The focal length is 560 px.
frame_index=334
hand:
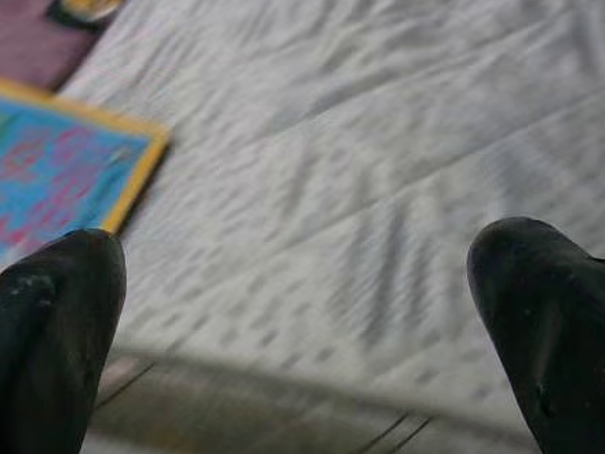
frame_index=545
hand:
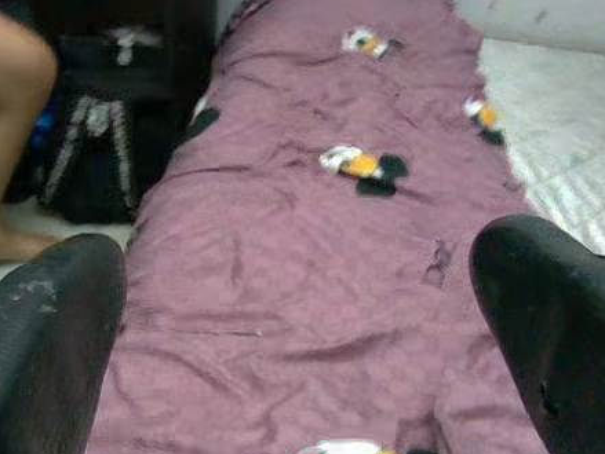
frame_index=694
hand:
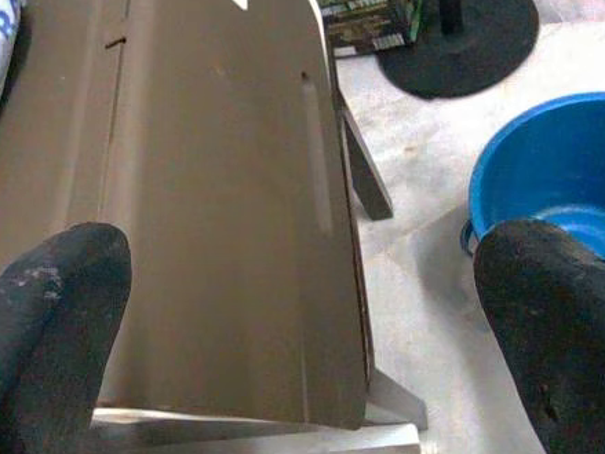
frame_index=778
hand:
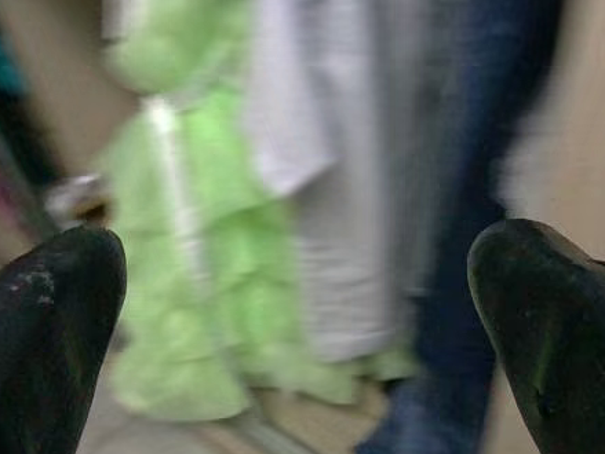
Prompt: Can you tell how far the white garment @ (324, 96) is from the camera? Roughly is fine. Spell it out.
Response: forty centimetres

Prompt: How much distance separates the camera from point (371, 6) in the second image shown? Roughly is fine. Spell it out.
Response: one hundred nineteen centimetres

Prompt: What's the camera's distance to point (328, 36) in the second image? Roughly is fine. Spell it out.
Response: one hundred nine centimetres

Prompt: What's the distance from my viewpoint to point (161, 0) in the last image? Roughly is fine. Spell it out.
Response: fifty-one centimetres

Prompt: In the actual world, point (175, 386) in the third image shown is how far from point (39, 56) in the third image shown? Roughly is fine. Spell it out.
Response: twenty-one centimetres

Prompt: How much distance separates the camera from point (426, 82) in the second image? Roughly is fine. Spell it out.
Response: one hundred two centimetres

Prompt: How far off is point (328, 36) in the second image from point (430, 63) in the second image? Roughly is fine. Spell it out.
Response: twenty centimetres

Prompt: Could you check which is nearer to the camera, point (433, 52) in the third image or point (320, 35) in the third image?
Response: point (320, 35) in the third image

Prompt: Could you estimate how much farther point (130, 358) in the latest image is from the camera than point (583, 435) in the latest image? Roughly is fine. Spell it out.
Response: sixty-three centimetres

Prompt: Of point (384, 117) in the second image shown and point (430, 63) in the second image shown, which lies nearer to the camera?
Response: point (384, 117) in the second image shown

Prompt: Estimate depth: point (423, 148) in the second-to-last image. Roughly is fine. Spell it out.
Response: ninety-eight centimetres

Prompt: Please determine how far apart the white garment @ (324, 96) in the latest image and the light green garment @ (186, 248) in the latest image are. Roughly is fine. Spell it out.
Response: twenty-seven centimetres

